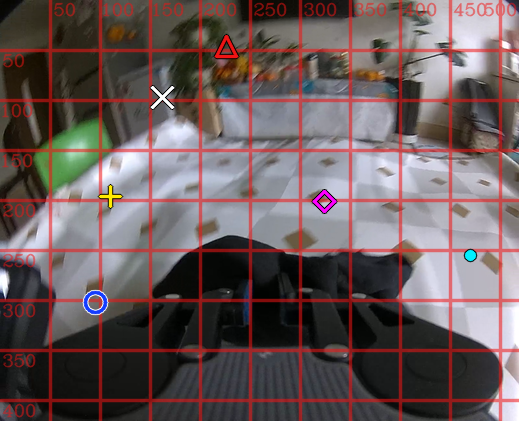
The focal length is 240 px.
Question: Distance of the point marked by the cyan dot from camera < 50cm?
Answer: yes

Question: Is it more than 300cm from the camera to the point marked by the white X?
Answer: no

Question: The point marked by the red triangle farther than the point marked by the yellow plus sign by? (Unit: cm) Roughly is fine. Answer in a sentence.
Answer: My estimate is 90cm.

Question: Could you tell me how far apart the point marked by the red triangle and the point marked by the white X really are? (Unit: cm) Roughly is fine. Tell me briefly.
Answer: roughly 64cm

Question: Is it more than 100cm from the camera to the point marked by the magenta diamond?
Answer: no

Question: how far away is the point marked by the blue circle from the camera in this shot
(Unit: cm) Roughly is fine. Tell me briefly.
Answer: Close to 33cm.

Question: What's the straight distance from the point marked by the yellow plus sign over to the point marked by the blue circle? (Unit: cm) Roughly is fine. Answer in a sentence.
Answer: It comes to 39cm.

